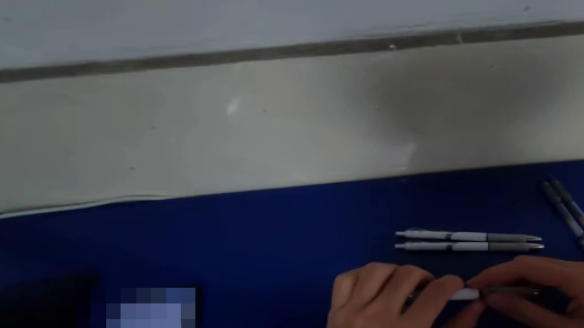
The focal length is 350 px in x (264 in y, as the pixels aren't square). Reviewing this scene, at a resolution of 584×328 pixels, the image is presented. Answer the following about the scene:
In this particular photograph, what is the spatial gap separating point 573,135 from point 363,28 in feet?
0.804

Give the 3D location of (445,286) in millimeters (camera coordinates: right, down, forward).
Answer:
(94, 108, 208)

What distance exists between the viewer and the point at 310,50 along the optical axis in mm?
327

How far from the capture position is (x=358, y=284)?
0.223m

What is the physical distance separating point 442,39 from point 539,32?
78 mm

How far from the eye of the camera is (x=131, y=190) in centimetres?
50.3

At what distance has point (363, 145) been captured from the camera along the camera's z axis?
383mm

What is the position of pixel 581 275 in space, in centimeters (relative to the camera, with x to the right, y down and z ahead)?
(16.9, 8.7, 15.9)

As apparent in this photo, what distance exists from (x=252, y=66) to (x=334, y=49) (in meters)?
0.069

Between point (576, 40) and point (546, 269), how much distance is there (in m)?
0.251

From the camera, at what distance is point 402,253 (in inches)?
12.55

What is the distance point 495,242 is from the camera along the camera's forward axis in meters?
0.284

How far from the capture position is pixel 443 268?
0.949ft

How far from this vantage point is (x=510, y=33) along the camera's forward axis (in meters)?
0.269

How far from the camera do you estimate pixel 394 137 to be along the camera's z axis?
14.43 inches

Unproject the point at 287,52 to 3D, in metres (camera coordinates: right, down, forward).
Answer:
(0.003, -0.113, 0.332)
